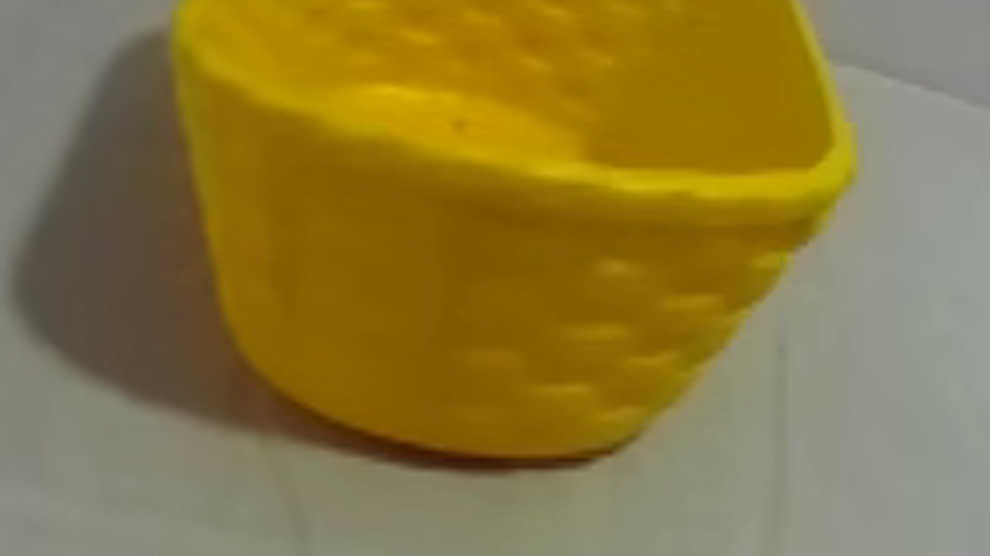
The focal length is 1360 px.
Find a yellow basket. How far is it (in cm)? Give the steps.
Pixel: (467, 278)
Edges: (172, 39), (788, 261)
Size in the image = √((788 − 172)² + (261 − 39)²) = 655 px
Actual size ≈ 17.5 cm
Distance from the camera = focal length × actual size ÷ size in the image = 1360 × 17.5 ÷ 655 = 36.3 cm
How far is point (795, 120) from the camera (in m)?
0.401
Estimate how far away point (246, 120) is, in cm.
31.8
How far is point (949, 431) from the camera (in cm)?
48.8
